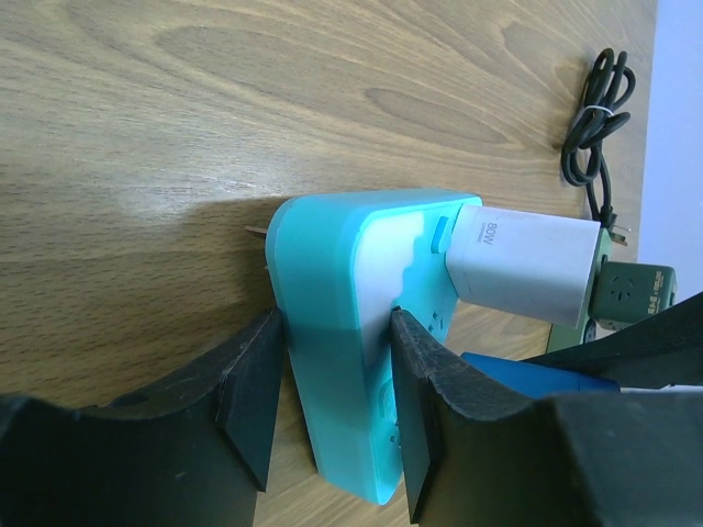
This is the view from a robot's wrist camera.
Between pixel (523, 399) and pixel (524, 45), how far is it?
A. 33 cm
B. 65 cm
A. 33 cm
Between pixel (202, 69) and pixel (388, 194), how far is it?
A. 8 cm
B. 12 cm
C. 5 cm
A. 8 cm
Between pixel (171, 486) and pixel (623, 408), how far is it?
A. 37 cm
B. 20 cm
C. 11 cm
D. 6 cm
D. 6 cm
